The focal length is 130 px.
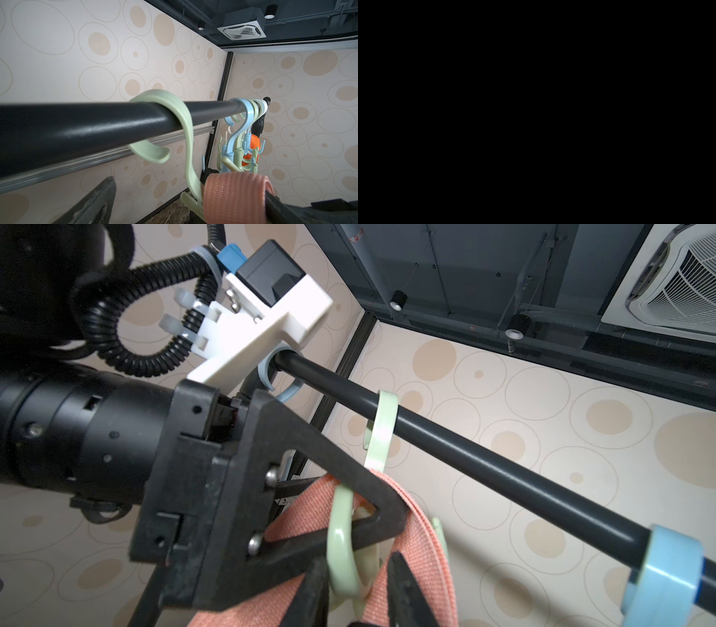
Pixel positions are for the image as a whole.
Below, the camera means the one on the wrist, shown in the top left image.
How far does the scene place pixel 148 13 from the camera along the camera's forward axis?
1.460 ft

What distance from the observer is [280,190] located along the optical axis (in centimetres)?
70.7

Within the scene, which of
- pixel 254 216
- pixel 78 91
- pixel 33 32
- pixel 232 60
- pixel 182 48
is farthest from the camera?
pixel 232 60

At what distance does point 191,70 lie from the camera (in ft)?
2.19

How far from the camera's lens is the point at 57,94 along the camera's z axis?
1.119 ft

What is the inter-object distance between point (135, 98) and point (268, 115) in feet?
2.82

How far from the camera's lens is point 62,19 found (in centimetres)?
31.3

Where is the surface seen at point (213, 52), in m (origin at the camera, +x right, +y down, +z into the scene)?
(0.218, -0.335, 0.755)

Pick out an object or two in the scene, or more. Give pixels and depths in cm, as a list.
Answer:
- pale green hook (186,120): 7.4 cm

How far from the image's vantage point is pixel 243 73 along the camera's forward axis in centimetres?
81.9

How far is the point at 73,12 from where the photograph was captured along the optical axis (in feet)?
1.06

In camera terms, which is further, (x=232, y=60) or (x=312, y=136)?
(x=232, y=60)

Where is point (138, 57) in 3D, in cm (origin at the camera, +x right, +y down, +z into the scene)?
(-14.5, -18.7, 46.3)

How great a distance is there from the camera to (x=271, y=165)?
2.394 feet

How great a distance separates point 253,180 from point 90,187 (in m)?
0.59

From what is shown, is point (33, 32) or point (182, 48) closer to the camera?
point (33, 32)

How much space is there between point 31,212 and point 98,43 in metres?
0.51

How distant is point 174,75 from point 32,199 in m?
0.62
